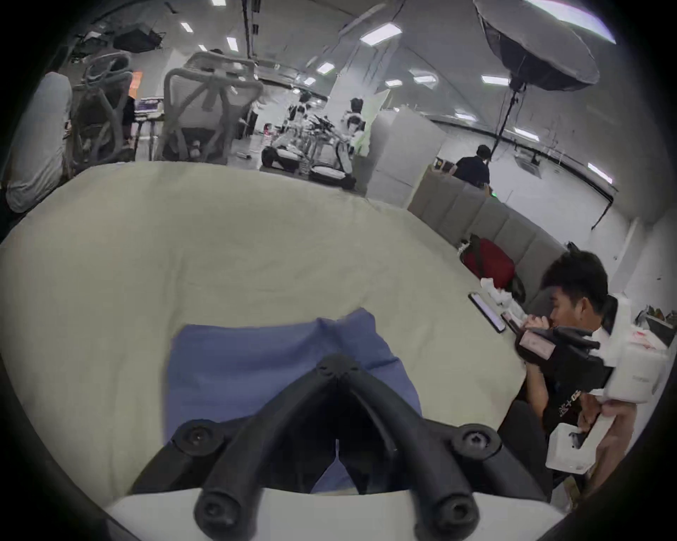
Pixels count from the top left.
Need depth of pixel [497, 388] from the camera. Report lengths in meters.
0.266 m

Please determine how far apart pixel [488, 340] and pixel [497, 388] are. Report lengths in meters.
0.150 m

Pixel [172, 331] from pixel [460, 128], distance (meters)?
8.683 m

